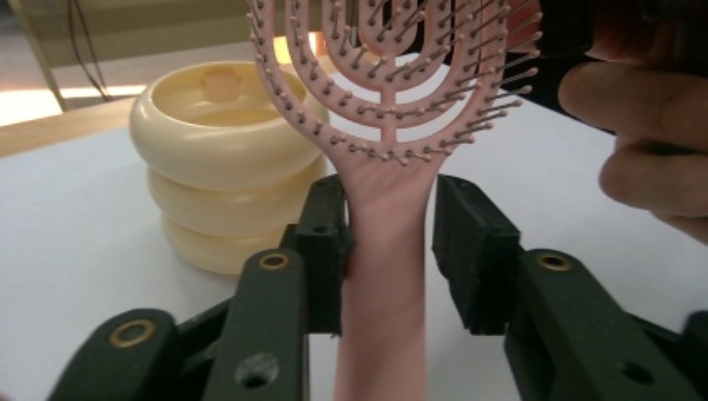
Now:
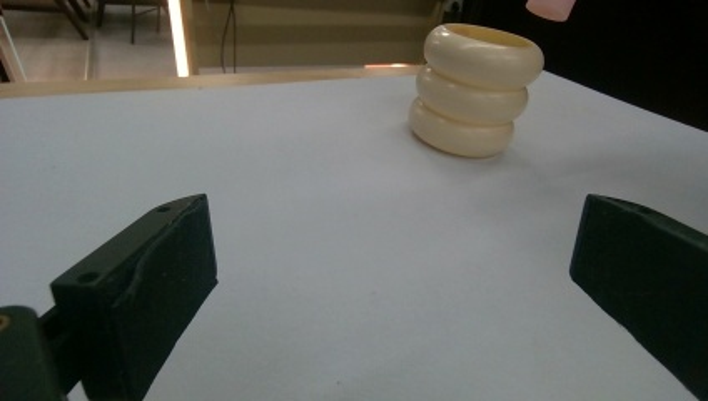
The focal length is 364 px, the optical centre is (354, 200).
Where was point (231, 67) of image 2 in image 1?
[92, 64]
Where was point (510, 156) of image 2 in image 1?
hidden
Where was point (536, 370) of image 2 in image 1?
out of view
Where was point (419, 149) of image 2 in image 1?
[175, 271]
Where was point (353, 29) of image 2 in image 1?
[237, 0]
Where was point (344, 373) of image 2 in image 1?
out of view
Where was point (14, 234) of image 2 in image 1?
out of view
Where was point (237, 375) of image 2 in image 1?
out of view
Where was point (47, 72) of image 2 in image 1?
out of view
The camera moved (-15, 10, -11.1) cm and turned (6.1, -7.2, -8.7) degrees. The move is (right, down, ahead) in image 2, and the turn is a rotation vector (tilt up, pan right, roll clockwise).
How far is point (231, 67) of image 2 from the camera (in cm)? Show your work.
In image 1: (92, 64)
Lens distortion: small
Corrected for the turn = (92, 64) rotated by (-6.1, 7.2, 8.7) degrees = (181, 84)
Shift in x = 181 − 231 = -50 px
Pixels from centre = 181 − 354 = -173 px
Depth = (focal length × move right − pixels from centre × move ahead) / shift = (364 × (-15) − (-173) × (-11.1)) / (-50) = (-5460 − 1920.3) / (-50) = -7380.3 / (-50) = 147.6 cm
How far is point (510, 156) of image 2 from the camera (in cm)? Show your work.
In image 1: hidden, so can't triangulate
Depth ≈ 35.6 cm
